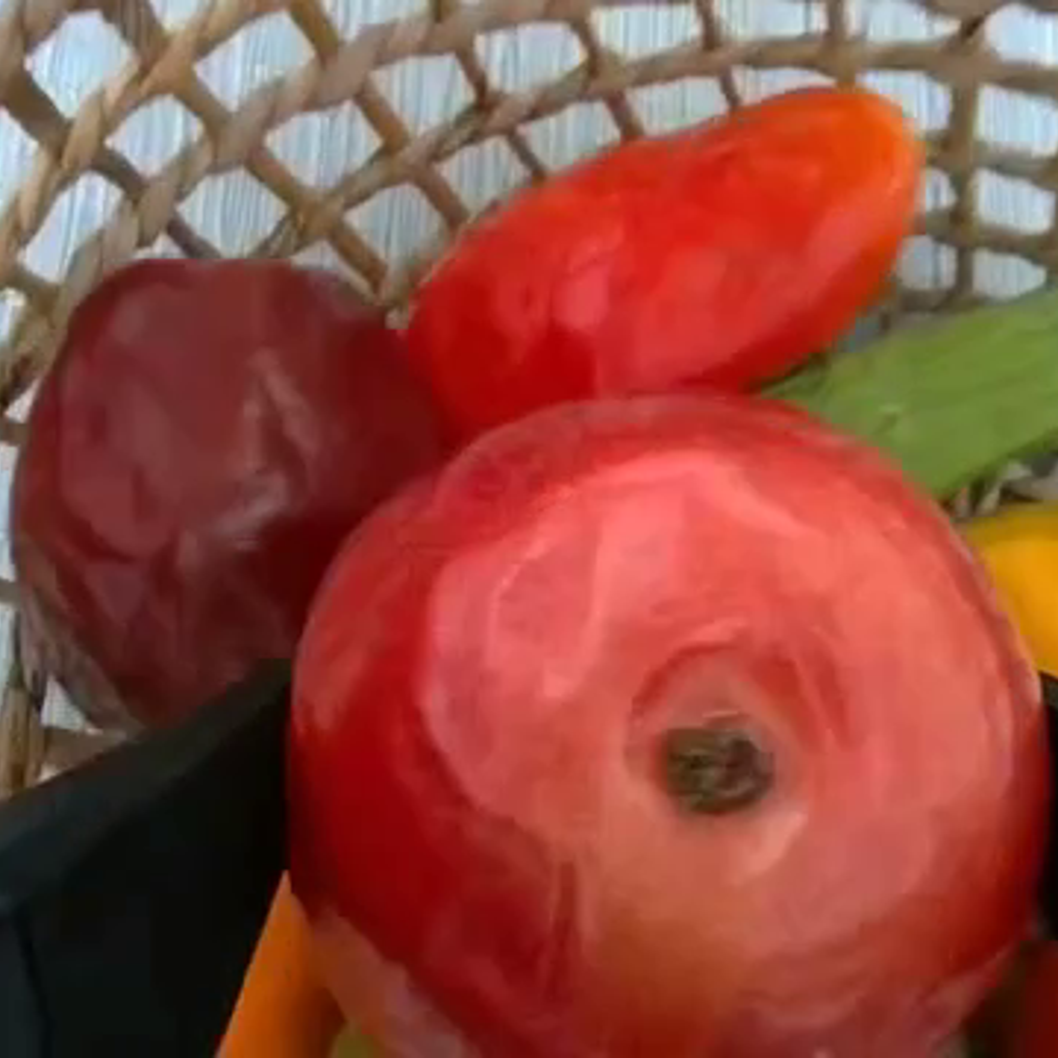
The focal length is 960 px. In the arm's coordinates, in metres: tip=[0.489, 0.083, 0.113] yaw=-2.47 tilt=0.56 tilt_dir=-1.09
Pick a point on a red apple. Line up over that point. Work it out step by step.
Red apple: pixel (659, 768)
Spot straight below the gripper: (658, 695)
Gap right in the image ≈ -0.006 m
Gap up in the image ≈ -0.006 m
Image right, in the arm's axes = (cos(yaw), sin(yaw)) = (cos(-2.47), sin(-2.47)) = (-0.783, -0.622)
Image up, in the arm's axes = (-sin(yaw), cos(yaw)) = (0.622, -0.783)
Move = gap right × image right + gap up × image up = -0.006 × (-0.783, -0.622) + (-0.006) × (0.622, -0.783) = (0.001, 0.008) m
New position = tip + move = (0.489, 0.083) + (0.001, 0.008) = (0.490, 0.091) m
Length of the move = √(0.001² + 0.008²) = 0.008 m
Lined up before the move (within 0.02 m)? 0.008 < 0.02, so yes
